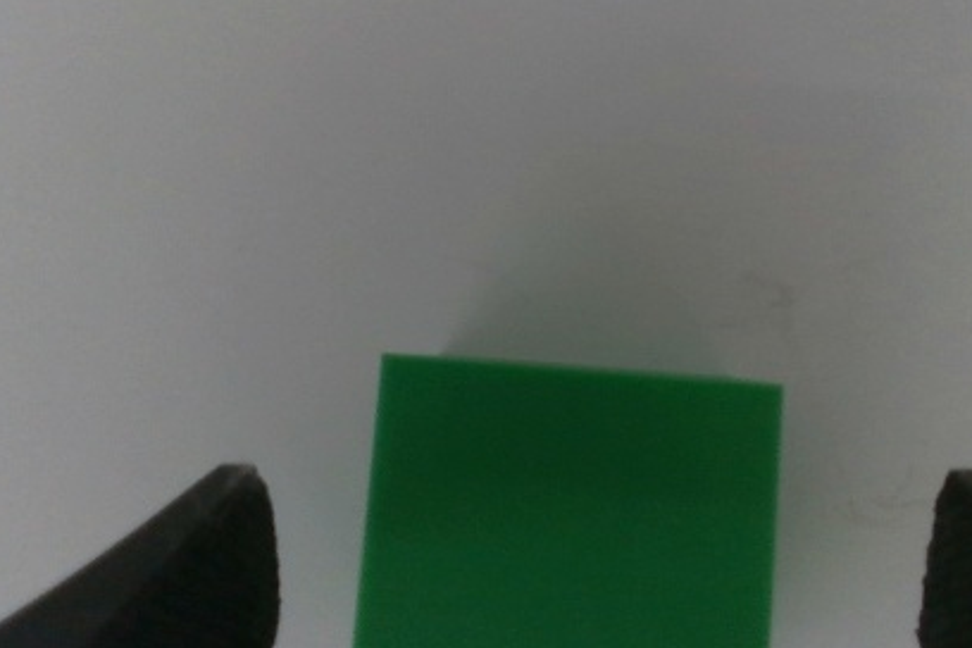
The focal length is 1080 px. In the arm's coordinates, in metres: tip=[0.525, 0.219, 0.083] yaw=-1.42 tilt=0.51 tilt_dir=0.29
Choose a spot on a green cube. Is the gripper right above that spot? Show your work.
Green cube: pixel (575, 520)
Spot straight below the gripper: (607, 523)
Error right in the image ~ -0.004 m
Error up in the image ~ 0.001 m
Image right, in the arm's axes = (cos(yaw), sin(yaw)) = (cos(-1.42), sin(-1.42)) = (0.150, -0.989)
Image up, in the arm's axes = (-sin(yaw), cos(yaw)) = (0.989, 0.150)
Move = error right * image right + error up * image up = -0.004 * (0.150, -0.989) + 0.001 * (0.989, 0.150) = (0.000, 0.004) m
Goal = tip + move = (0.525, 0.219) + (0.000, 0.004) = (0.525, 0.223) m
Length of the move = sqrt(0.000**2 + 0.004**2) = 0.004 m
Lined up (within 0.02 m)? 0.004 < 0.02, so yes
